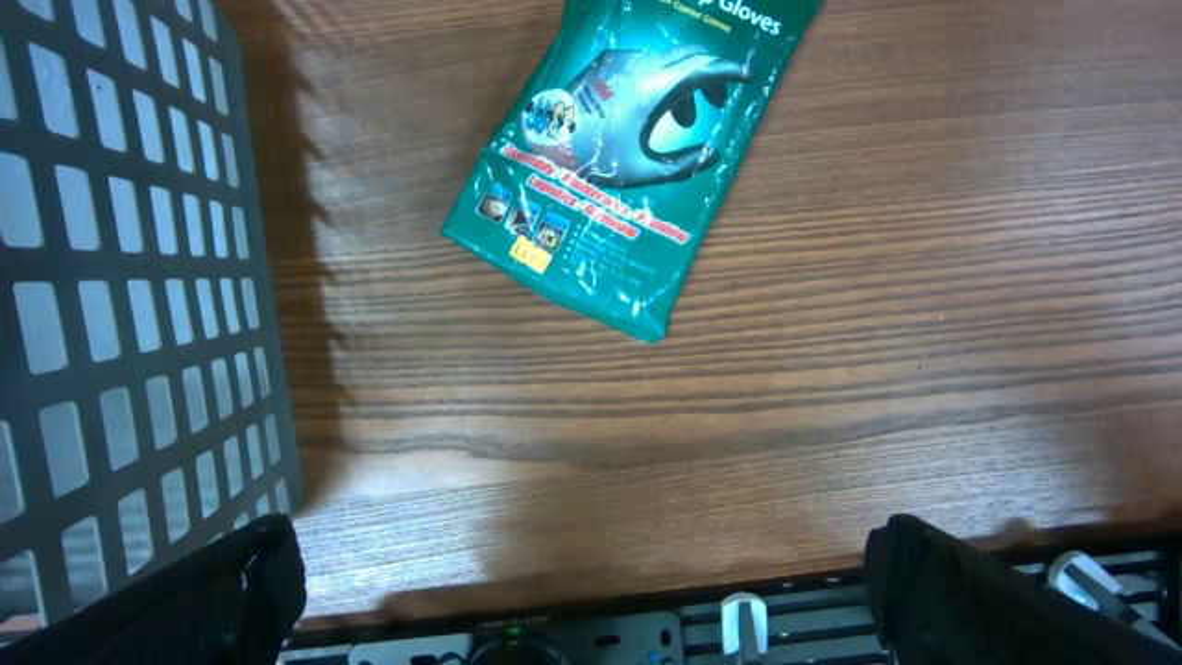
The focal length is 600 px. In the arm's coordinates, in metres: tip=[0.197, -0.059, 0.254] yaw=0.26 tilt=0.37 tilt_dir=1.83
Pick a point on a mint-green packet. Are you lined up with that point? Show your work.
Mint-green packet: at (593, 194)
Going straight down, the gripper lands at: (590, 352)
Offset right in the picture: about 0.000 m
Offset up in the picture: about 0.091 m
Picture right, in the arm's axes = (cos(yaw), sin(yaw)) = (cos(0.26), sin(0.26)) = (0.966, 0.257)
Picture up, in the arm's axes = (-sin(yaw), cos(yaw)) = (-0.257, 0.966)
Move = offset right * picture right + offset up * picture up = 0.000 * (0.966, 0.257) + 0.091 * (-0.257, 0.966) = (-0.023, 0.088) m
New position = tip + move = (0.197, -0.059) + (-0.023, 0.088) = (0.174, 0.029) m
Length of the move = sqrt((-0.023)^2 + 0.088^2) = 0.091 m
Lined up (within 0.02 m)? 0.091 >= 0.02, so no
